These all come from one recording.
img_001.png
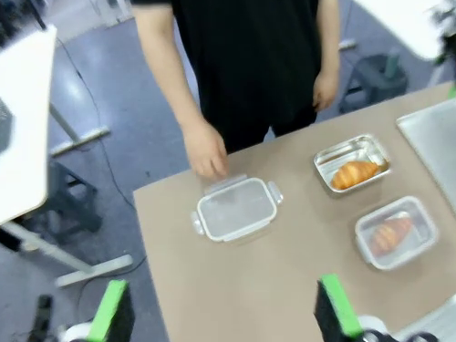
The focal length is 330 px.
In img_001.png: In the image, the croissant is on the right.
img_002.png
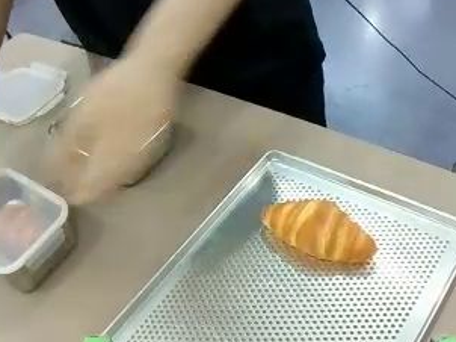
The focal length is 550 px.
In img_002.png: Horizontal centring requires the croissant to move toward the left.
